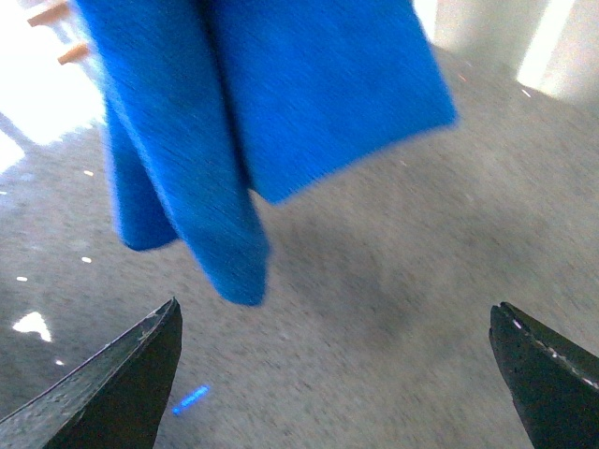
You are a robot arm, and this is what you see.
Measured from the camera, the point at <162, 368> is 3.5 in away.
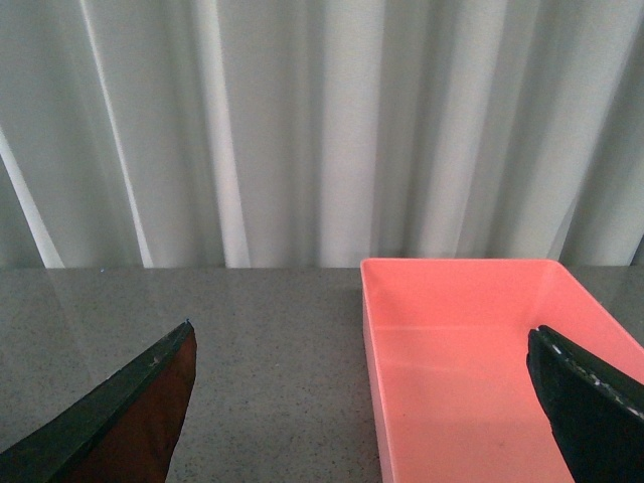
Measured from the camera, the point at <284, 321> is 21.7 in away.
